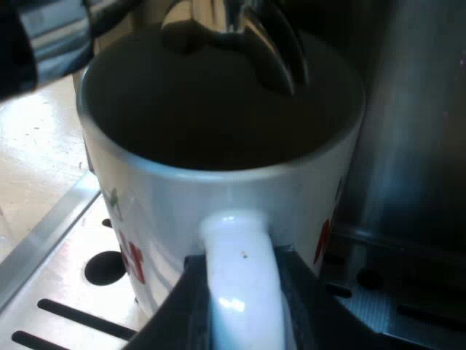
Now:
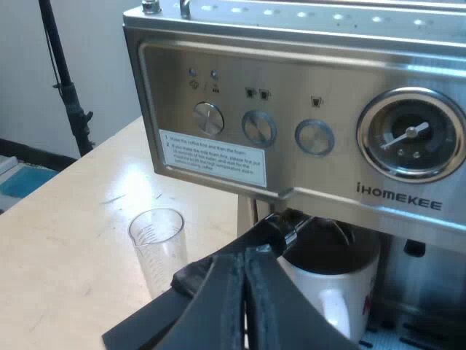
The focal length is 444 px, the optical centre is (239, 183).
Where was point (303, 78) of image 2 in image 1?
out of view
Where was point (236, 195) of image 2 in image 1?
hidden
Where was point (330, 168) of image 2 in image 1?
out of view
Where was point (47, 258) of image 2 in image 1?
out of view
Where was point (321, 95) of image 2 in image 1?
out of view
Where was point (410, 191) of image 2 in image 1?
out of view
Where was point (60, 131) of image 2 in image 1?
out of view
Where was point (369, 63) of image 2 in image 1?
out of view
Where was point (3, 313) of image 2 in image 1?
out of view
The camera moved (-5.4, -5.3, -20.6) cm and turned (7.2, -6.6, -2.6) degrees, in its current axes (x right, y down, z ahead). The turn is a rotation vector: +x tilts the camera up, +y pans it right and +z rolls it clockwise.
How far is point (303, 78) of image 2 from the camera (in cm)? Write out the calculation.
In image 1: out of view, so can't triangulate
Depth ≈ 20.6 cm
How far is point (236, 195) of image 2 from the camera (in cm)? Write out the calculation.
In image 1: hidden, so can't triangulate
Depth ≈ 64.0 cm
